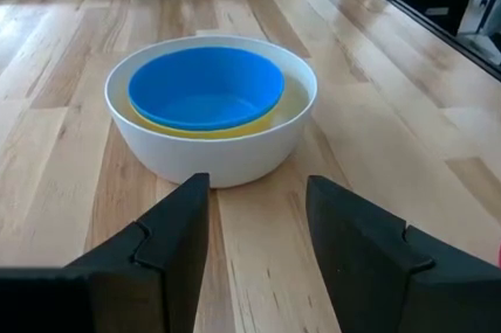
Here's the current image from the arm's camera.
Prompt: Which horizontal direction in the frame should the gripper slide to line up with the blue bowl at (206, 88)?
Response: Left.

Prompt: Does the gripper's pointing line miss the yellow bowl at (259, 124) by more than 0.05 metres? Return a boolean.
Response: False

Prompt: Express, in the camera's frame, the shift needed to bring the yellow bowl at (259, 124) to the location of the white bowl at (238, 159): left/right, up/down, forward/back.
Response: 0.015 metres to the left; 0.024 metres down; 0.007 metres back.

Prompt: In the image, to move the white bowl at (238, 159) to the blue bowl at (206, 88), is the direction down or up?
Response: Up.

